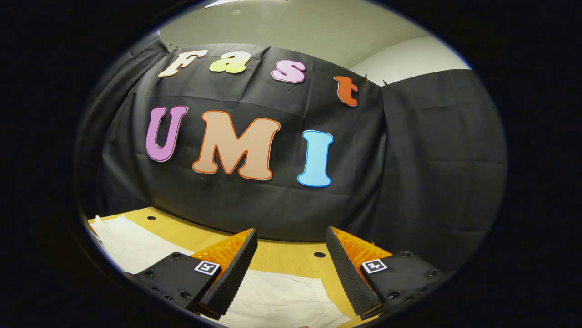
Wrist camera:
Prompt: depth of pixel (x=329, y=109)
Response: ~63.6cm

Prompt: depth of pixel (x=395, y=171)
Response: ~70.9cm

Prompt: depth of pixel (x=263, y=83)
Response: ~53.9cm

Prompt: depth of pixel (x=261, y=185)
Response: ~55.9cm

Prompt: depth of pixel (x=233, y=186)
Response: ~52.9cm

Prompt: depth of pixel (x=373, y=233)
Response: ~72.6cm

